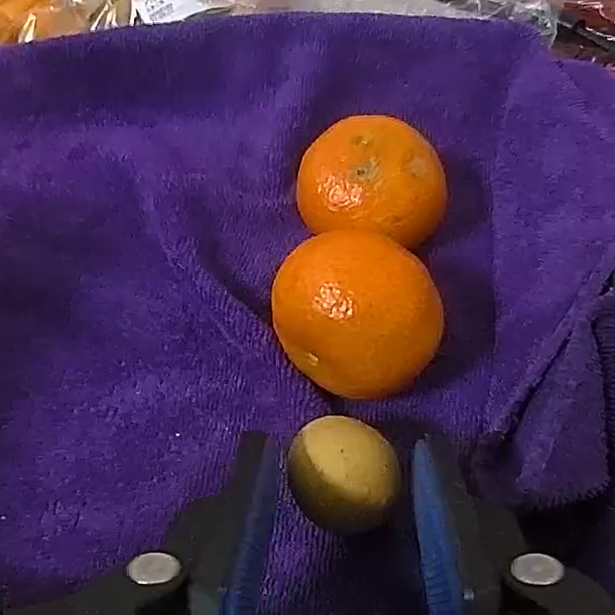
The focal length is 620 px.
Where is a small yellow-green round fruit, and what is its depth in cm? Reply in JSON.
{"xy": [343, 473], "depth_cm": 11.2}
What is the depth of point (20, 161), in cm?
21.5
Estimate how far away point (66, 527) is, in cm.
13.4
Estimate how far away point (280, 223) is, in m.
0.185
